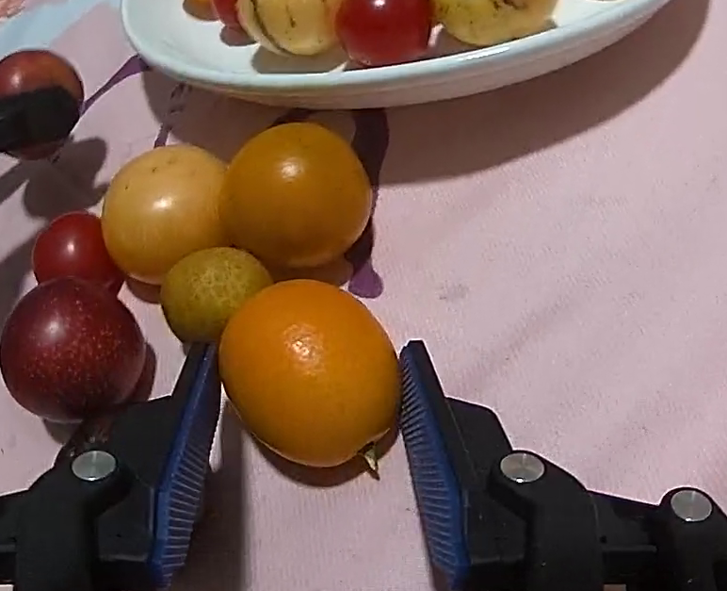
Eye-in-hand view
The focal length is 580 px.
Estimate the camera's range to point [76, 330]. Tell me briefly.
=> That's 128 millimeters.
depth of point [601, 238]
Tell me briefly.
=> Approximately 137 millimeters.
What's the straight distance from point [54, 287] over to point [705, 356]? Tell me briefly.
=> About 157 millimeters.
